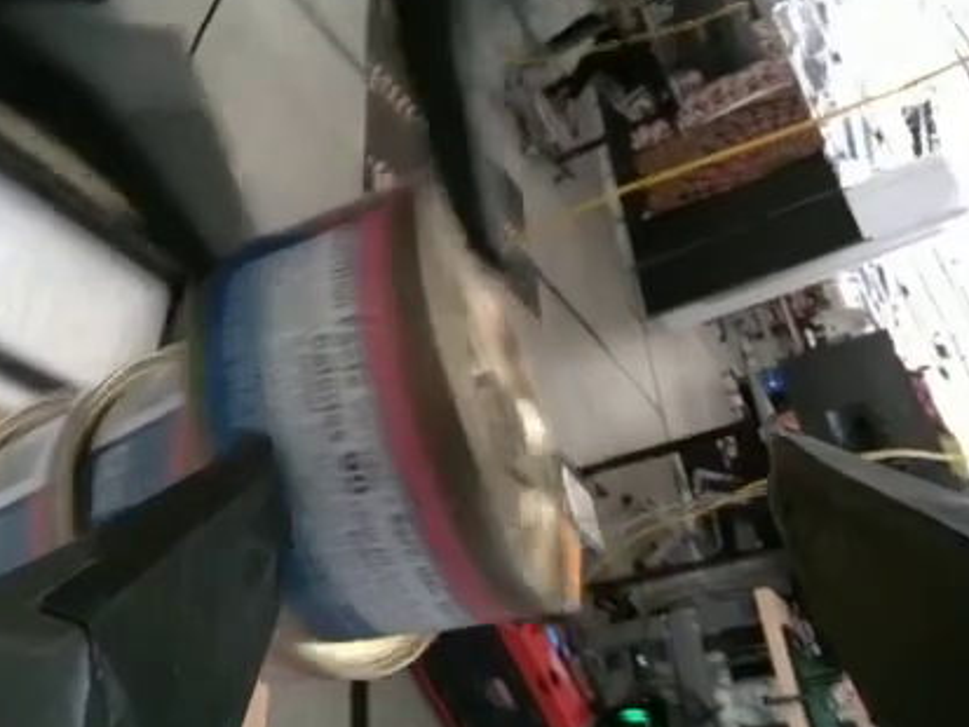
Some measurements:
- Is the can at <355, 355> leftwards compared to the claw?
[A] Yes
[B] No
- A
